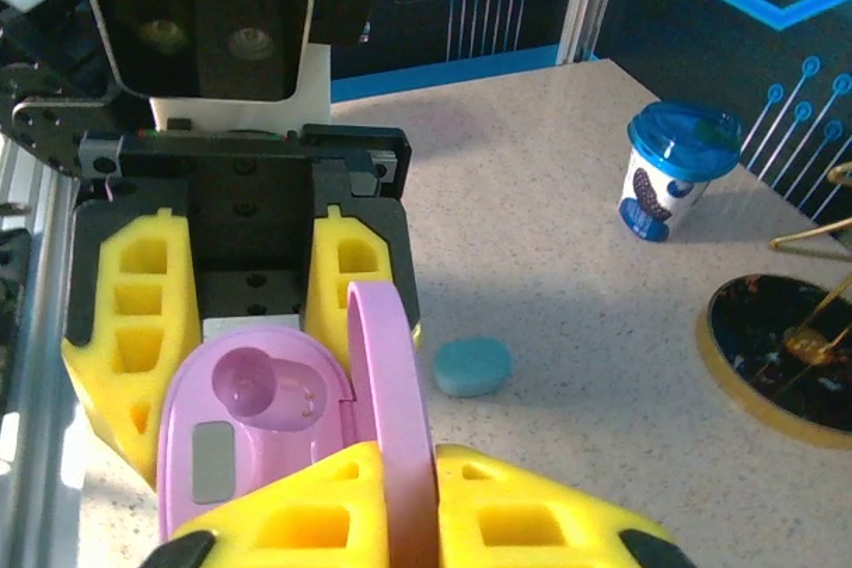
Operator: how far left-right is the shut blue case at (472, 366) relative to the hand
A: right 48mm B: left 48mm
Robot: A
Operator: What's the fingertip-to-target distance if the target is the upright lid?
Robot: 17mm
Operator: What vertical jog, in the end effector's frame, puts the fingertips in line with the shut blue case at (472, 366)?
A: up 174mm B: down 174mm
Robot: B
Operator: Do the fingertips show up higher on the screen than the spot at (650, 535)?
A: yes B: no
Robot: A
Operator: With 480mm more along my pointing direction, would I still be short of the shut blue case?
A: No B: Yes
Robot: A
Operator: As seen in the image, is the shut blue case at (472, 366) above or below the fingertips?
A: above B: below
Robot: A
